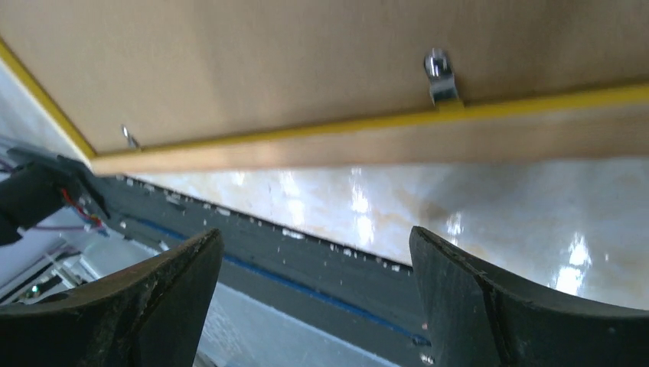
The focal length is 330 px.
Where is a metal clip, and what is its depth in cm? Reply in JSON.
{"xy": [440, 76], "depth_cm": 10.0}
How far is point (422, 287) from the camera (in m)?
0.130
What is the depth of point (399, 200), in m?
0.148
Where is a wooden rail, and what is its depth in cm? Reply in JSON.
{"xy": [383, 141], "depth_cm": 12.2}
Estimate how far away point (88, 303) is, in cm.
6.6
